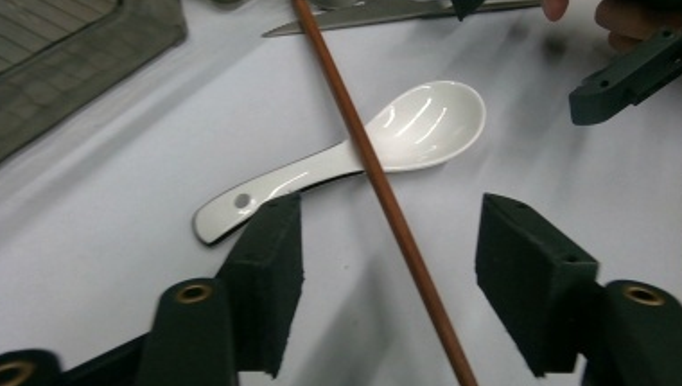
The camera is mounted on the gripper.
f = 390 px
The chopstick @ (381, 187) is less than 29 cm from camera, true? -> yes
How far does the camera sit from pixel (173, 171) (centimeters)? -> around 16.6 cm
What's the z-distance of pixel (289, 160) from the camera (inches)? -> around 6.9 in
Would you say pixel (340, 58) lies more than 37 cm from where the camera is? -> no
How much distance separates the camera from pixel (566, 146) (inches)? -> around 7.8 in
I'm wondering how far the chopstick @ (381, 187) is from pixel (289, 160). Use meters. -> around 0.047 m
